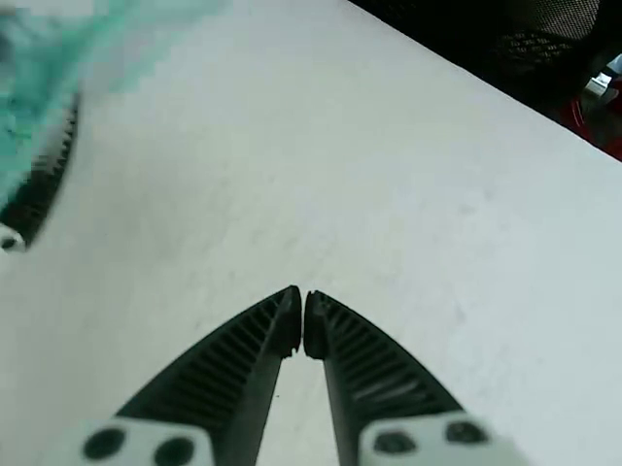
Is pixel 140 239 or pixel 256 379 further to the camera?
pixel 140 239

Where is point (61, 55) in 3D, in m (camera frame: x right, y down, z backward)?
(-0.223, -0.154, -0.380)

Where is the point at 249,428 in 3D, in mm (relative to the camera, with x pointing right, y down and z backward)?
(-15, 41, -93)

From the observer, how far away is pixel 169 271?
34.0cm

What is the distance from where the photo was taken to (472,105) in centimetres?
44.4

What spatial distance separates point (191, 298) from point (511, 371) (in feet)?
0.88

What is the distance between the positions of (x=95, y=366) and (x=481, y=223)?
337mm

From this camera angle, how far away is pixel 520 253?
15.86 inches

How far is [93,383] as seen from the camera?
0.31m

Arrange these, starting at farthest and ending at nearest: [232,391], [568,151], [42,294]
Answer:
[568,151], [42,294], [232,391]

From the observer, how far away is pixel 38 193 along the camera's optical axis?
34.1 cm

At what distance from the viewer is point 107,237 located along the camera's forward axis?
13.38 inches

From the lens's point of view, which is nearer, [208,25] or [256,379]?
[256,379]

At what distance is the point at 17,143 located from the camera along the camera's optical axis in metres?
0.35

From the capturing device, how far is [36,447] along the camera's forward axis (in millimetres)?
289

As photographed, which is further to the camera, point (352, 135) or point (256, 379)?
point (352, 135)

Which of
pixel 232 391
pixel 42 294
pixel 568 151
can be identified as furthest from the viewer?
pixel 568 151

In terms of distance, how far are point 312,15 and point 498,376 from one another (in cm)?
37.9

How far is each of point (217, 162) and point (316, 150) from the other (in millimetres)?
89

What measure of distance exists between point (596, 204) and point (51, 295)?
1.607 feet

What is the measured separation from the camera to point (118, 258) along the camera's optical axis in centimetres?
33.6

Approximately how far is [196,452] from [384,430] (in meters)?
0.03

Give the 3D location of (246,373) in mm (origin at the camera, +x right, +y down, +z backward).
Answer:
(-16, 31, -97)
